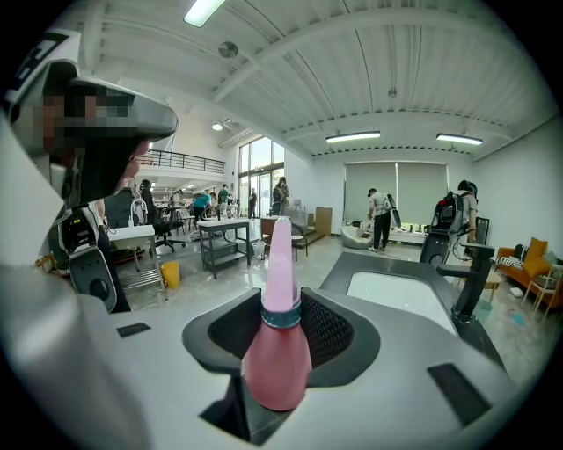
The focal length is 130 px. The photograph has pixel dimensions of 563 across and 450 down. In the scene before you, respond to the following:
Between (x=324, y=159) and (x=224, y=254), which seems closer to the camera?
(x=224, y=254)

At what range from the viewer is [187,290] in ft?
4.428

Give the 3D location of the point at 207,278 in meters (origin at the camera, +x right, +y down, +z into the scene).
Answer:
(-1.060, 0.779, 1.676)

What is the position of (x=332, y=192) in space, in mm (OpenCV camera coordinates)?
(1823, -1144, 4534)

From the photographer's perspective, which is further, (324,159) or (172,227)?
(324,159)

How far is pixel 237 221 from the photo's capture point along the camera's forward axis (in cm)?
202.8

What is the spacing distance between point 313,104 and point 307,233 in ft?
11.290

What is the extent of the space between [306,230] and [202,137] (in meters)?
7.325

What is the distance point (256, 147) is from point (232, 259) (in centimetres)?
580.4

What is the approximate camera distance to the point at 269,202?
612.4cm

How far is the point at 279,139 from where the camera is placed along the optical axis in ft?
9.658

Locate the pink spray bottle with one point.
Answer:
[276, 360]

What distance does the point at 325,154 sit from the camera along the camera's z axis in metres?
4.359

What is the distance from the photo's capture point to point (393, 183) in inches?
137.82

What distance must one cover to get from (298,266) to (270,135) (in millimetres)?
2902

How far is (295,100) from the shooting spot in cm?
179.7

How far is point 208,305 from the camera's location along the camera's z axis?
46.65 inches

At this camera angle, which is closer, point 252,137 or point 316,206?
point 316,206
